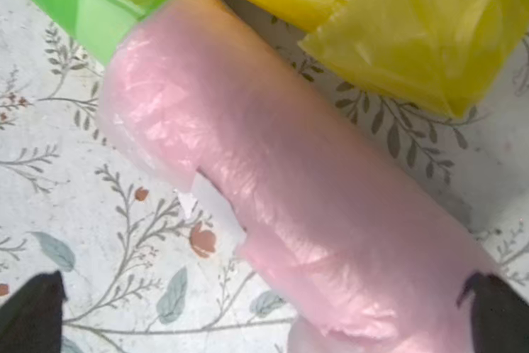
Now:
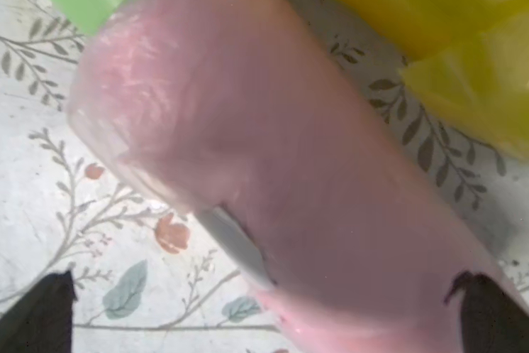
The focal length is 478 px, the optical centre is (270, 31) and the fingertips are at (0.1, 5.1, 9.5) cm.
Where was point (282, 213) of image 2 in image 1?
[241, 169]
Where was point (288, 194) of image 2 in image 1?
[245, 155]
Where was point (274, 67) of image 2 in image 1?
[222, 62]
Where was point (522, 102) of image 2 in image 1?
[396, 53]
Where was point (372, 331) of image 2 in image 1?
[320, 255]
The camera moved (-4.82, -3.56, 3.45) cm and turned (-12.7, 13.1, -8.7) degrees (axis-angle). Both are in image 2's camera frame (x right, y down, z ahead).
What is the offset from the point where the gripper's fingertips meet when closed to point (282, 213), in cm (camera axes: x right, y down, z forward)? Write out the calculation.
Same point in image 1: (241, 169)
Lens distortion: small
With the camera's turn undone = (241, 169) rotated by (12.7, -13.1, 8.7) degrees = (118, 49)
Shift in x = 118 - 282 = -164 px
Pixels from centre = 118 - 270 = -152 px
Depth = (focal length * move right - pixels from centre * move ahead) / shift = (478 * (-4.82) - (-152) * 3.45) / (-164) = (-2303.96 - (-524.4)) / (-164) = -1779.56 / (-164) = 10.9 cm
Right of the camera ~ 0.3 cm
Down from the camera ~ 3.9 cm
Offset = (right, down, depth) - fingertips = (0.3, 3.9, 10.9) - (0.1, 5.1, 9.5) = (0.2, -1.2, 1.4) cm
If I closed now, would that point be between the fingertips? no
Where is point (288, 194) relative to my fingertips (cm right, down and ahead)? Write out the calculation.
Same point in image 1: (245, 155)
Lens distortion: small
With the camera's turn undone = (245, 155) rotated by (12.7, -13.1, 8.7) degrees = (124, 36)
Shift in x = 124 - 288 = -164 px
Pixels from centre = 124 - 270 = -146 px
Depth = (focal length * move right - pixels from centre * move ahead) / shift = (478 * (-4.82) - (-146) * 3.45) / (-164) = (-2303.96 - (-503.7)) / (-164) = -1800.26 / (-164) = 11.0 cm
Right of the camera ~ 0.4 cm
Down from the camera ~ 3.5 cm
Offset = (right, down, depth) - fingertips = (0.4, 3.5, 11.0) - (0.1, 5.1, 9.5) = (0.3, -1.6, 1.5) cm
If I closed now, would that point be between the fingertips? no
